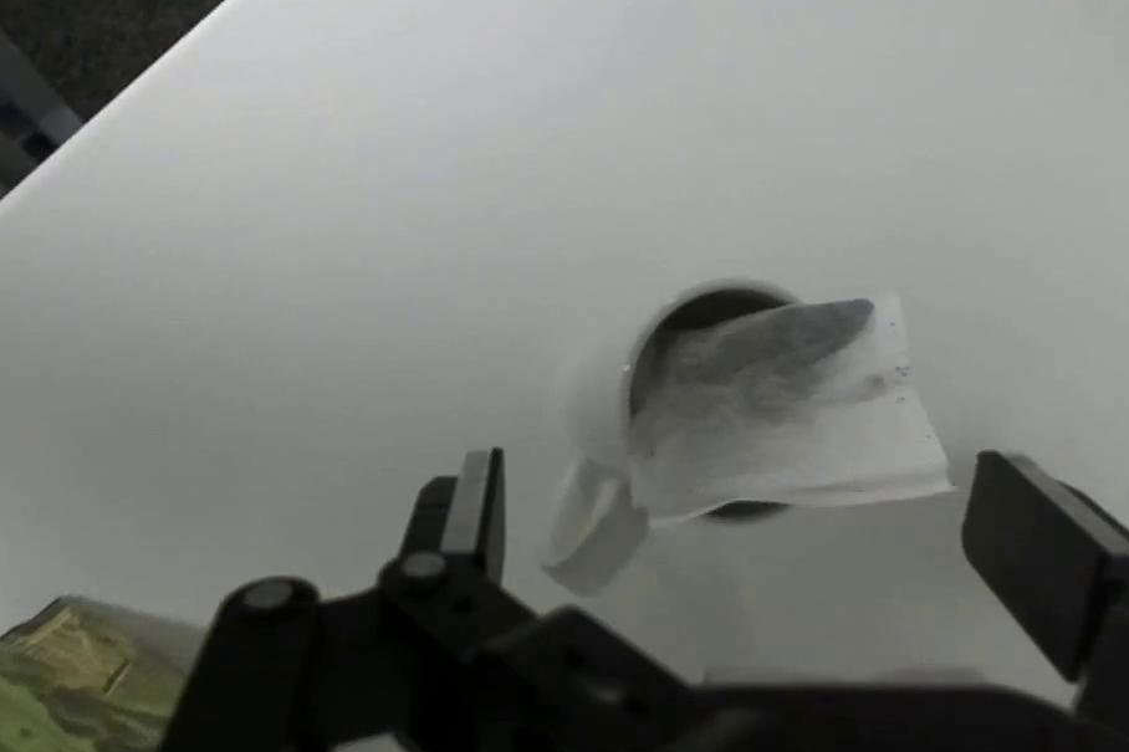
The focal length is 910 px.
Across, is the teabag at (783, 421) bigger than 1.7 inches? Yes
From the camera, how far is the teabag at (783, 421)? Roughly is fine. 9 inches
